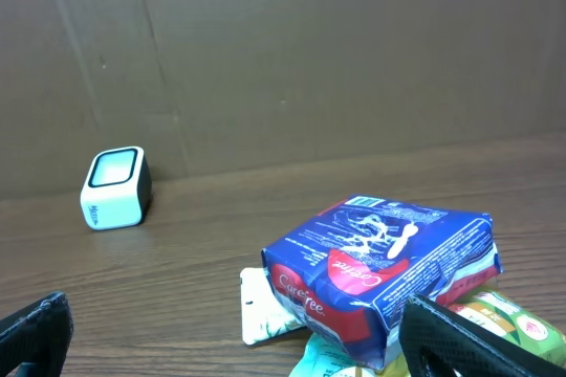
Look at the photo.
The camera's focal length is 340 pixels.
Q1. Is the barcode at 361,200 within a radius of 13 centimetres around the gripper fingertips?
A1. no

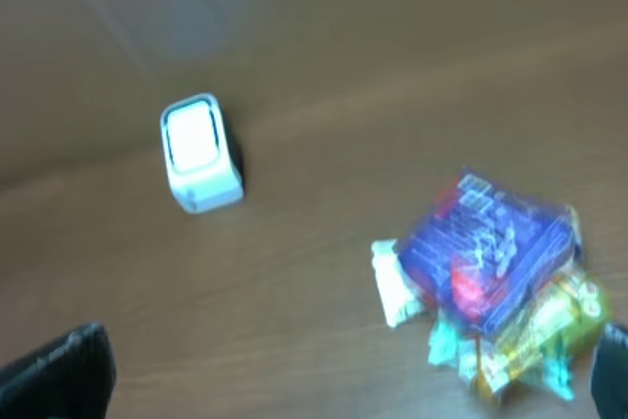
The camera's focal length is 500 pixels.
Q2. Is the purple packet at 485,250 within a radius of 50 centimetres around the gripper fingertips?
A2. yes

